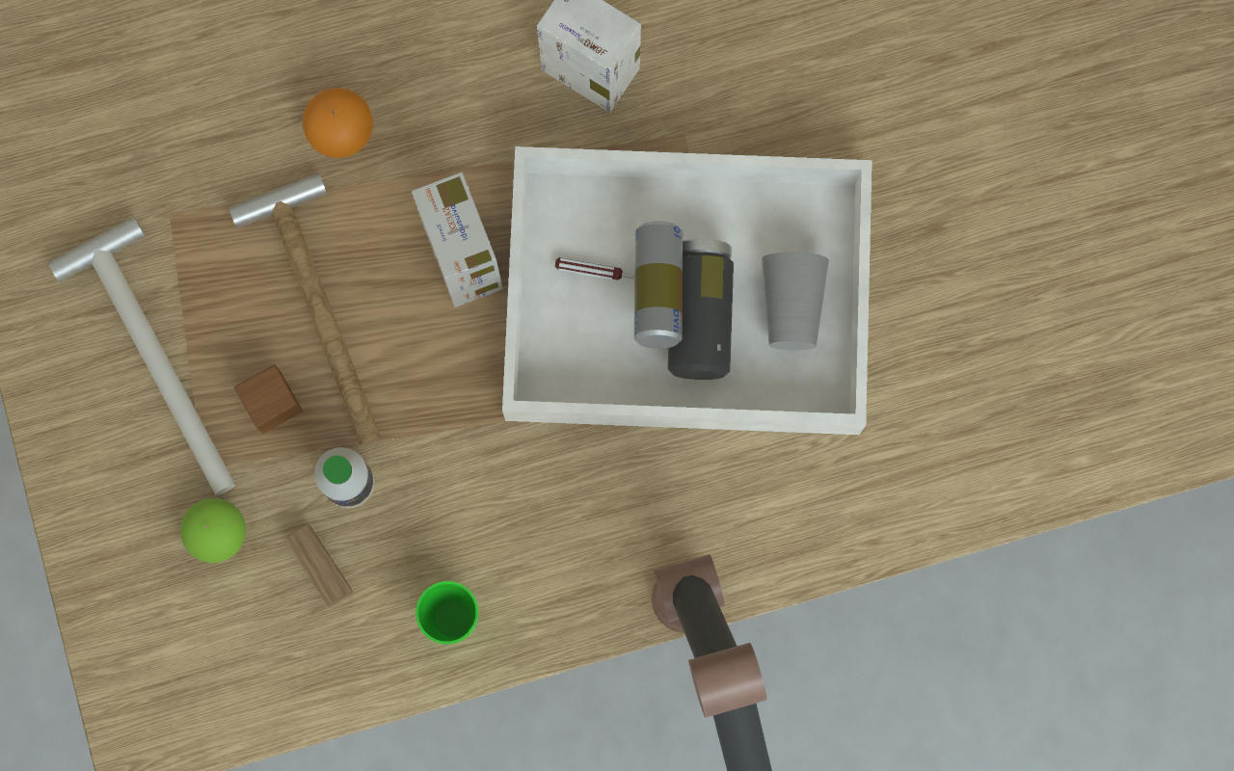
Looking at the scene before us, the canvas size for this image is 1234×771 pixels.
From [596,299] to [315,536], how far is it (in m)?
0.415

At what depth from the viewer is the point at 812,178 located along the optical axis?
269.9 centimetres

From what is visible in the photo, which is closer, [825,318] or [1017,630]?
[825,318]

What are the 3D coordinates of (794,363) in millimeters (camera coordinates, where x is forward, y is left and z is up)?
(2688, -202, 25)

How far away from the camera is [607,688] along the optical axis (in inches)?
131.09

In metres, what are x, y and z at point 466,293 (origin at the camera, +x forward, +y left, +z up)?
(2.655, 0.169, 0.103)

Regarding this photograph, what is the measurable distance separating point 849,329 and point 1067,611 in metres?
0.843

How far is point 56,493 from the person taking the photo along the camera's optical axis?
2.669m

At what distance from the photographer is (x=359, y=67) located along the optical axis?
9.032 ft

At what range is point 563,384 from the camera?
8.808ft

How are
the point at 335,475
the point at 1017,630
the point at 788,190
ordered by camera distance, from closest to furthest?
the point at 335,475, the point at 788,190, the point at 1017,630

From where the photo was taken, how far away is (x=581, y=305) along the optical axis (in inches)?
106.30

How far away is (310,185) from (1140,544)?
1356mm

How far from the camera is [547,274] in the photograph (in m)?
2.706

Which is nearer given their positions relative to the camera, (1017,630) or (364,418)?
(364,418)

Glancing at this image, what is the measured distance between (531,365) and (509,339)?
0.253 ft

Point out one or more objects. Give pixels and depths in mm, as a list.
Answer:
- cup (446, 612): 2643 mm

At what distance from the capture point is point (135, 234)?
106.16 inches
